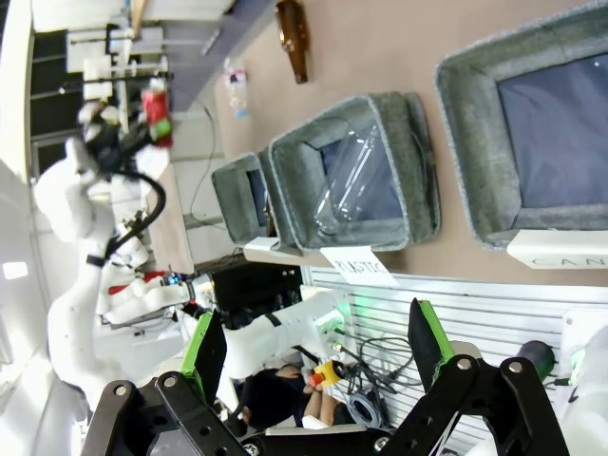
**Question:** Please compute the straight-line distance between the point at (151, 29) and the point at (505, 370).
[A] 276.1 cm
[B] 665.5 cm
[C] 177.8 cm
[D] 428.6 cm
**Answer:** D

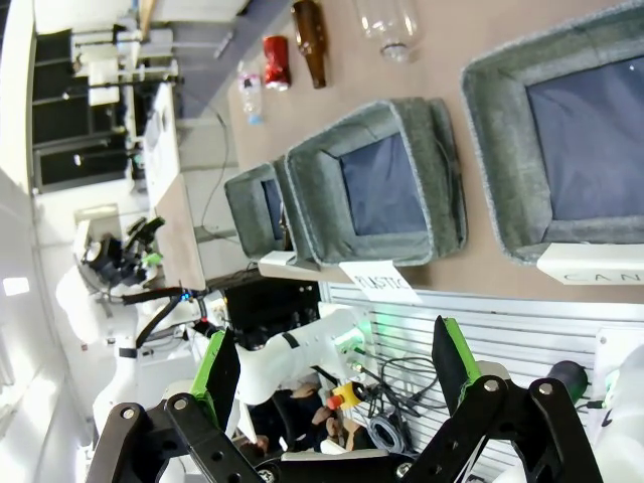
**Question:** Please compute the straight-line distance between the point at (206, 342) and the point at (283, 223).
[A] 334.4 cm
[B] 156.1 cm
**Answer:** B

